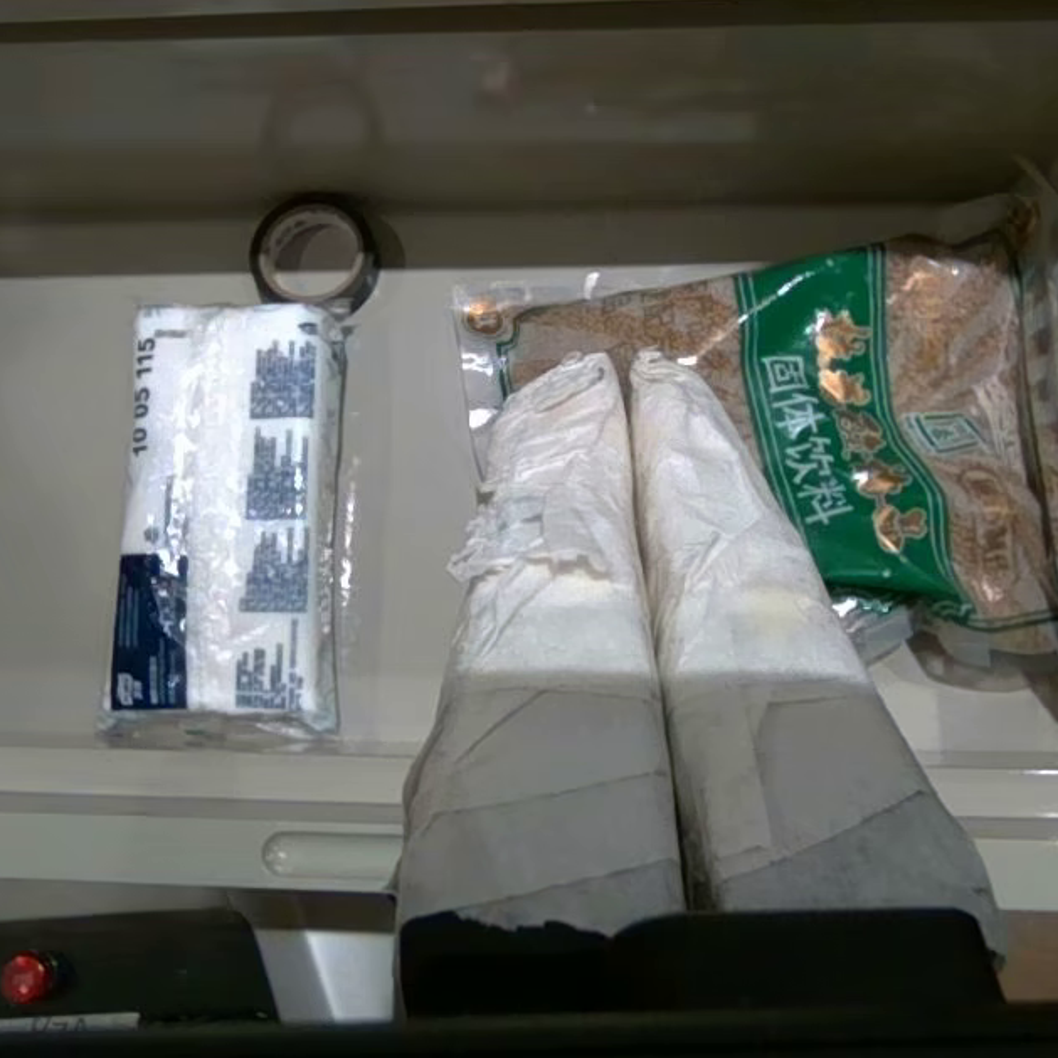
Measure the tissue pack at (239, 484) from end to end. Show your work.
Physical size ≈ 17.9 cm
Edge pixels: (221, 715), (253, 306)
Size in the image = √((253 - 221)² + (715 - 306)²) = 410 px
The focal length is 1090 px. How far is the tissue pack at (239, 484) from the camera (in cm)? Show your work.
Distance = focal length × physical size / size in the image = 1090 × 17.9 / 410 = 47.6 cm
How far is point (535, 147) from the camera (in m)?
0.467
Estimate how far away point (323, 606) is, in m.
0.474
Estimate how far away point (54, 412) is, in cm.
53.0
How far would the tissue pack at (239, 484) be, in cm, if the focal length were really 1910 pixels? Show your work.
Distance = focal length × physical size / size in the image = 1910 × 17.9 / 410 = 83.4 cm
